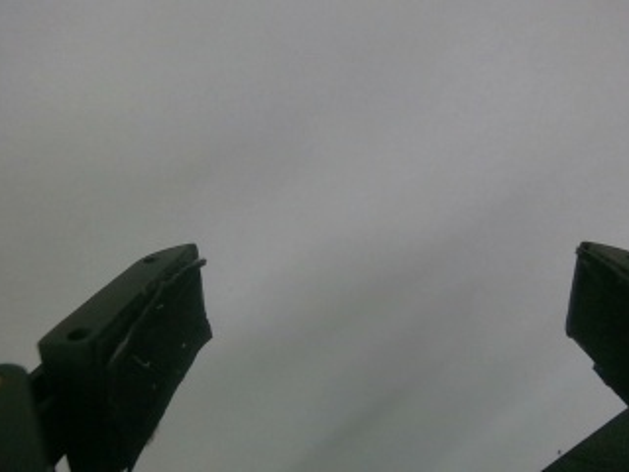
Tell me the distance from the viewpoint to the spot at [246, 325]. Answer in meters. 0.191m
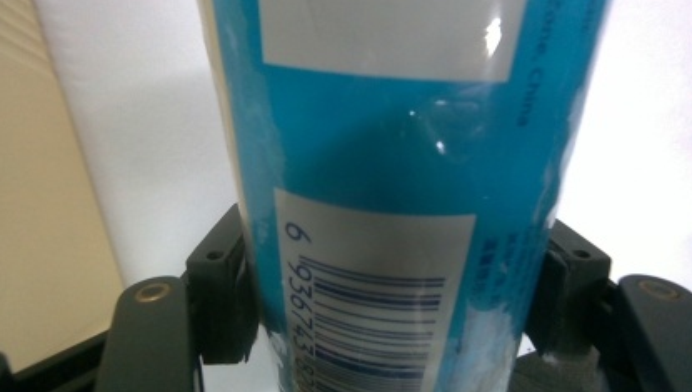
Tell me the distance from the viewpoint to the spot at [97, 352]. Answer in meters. 0.063m
